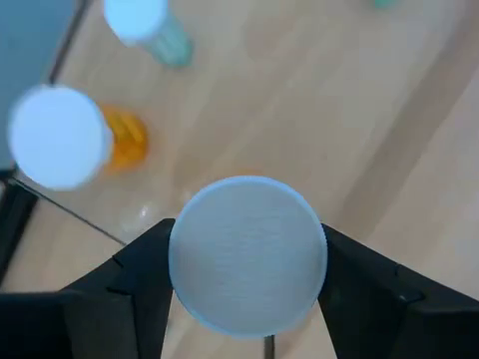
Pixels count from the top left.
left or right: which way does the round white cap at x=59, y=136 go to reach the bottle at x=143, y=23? Right
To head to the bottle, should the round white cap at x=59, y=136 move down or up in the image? Up
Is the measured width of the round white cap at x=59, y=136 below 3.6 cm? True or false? False
